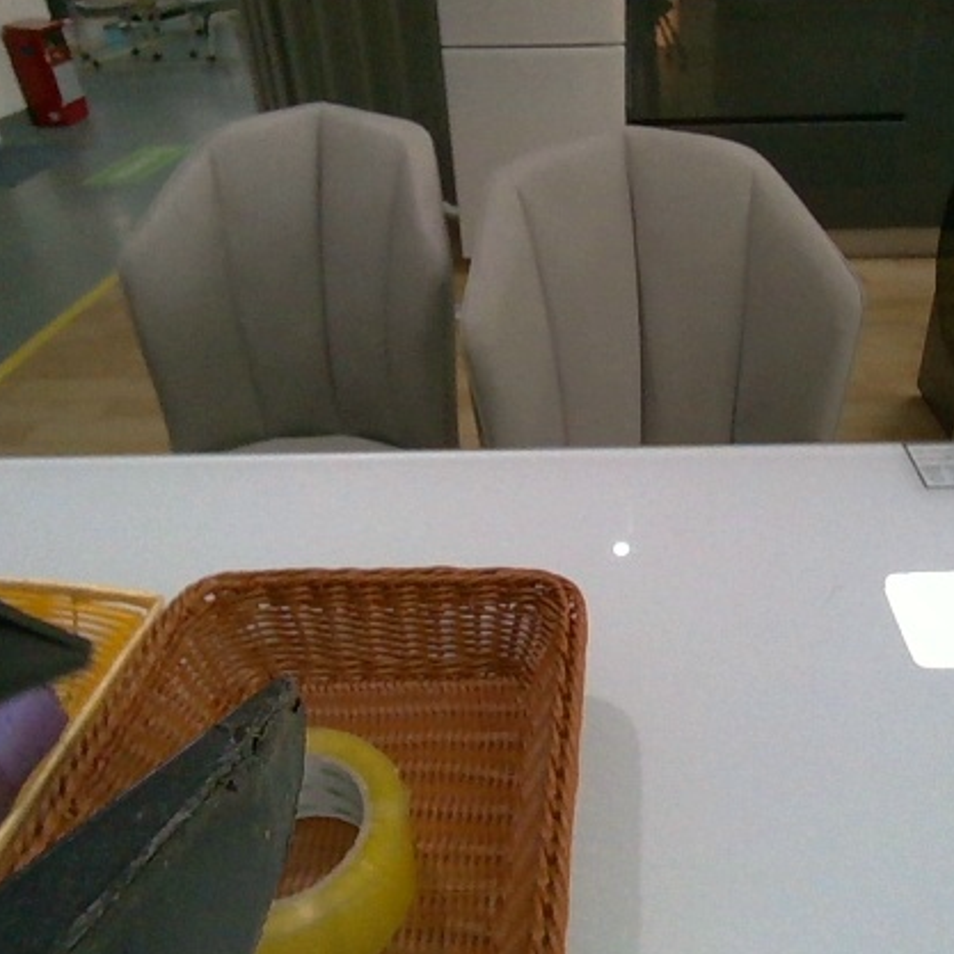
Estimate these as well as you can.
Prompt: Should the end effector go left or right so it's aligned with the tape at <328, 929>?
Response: left

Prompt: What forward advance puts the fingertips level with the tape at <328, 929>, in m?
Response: 0.153 metres

